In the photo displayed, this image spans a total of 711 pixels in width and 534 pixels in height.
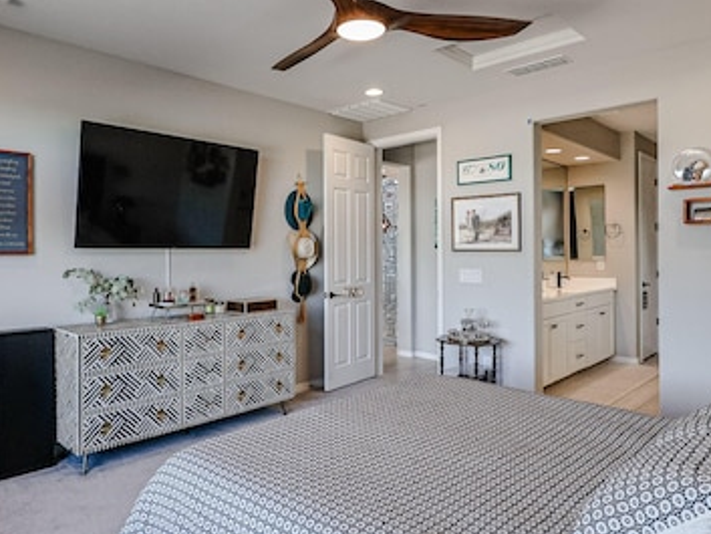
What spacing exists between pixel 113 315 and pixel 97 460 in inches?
35.9

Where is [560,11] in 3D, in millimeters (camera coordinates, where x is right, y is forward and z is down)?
(1114, 2932, -1407)

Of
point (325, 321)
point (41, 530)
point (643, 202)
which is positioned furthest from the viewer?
point (643, 202)

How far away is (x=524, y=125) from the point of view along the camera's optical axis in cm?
417

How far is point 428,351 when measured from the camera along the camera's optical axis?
20.3ft

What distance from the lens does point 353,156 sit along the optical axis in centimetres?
489

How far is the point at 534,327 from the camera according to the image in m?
4.23

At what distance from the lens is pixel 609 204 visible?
6089 millimetres

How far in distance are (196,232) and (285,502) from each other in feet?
8.91

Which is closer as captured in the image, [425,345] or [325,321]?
[325,321]

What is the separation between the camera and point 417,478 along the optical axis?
65.1 inches

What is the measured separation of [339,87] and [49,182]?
2236 millimetres

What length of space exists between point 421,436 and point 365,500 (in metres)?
0.57

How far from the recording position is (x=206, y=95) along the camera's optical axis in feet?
13.1

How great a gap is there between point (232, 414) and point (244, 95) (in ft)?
8.31

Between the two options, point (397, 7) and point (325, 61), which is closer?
point (397, 7)

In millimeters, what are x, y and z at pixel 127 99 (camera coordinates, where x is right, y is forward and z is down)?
(-1593, 3512, -1165)

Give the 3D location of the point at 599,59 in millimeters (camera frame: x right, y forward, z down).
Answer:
(1656, 3699, -1430)

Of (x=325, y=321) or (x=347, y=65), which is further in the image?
(x=325, y=321)

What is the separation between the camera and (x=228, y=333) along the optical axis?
3.63 meters

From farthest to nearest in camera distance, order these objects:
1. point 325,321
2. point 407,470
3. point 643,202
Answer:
point 643,202, point 325,321, point 407,470

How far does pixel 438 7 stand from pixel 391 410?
6.87 feet

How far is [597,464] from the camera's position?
5.94ft
